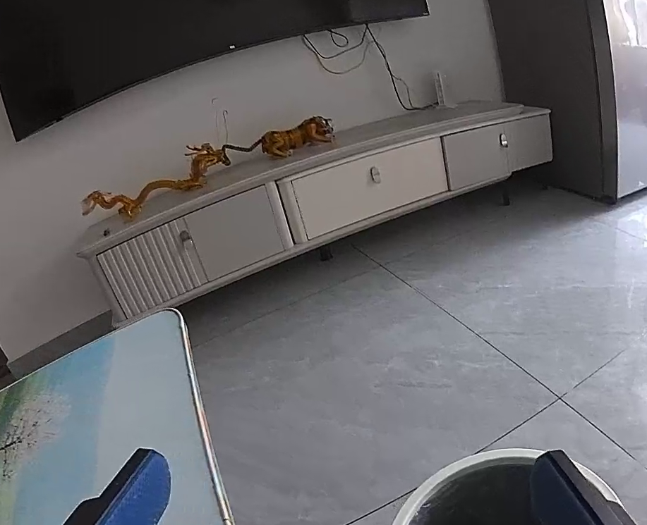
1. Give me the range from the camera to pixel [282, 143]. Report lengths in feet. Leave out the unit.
4.7
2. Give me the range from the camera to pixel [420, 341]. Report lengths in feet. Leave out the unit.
3.4
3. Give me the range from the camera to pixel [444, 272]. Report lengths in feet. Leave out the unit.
4.3
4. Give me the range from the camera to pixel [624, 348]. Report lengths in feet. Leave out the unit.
2.7
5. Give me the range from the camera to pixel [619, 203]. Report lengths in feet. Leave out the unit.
4.9
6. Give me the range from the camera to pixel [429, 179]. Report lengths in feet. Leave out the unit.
4.9
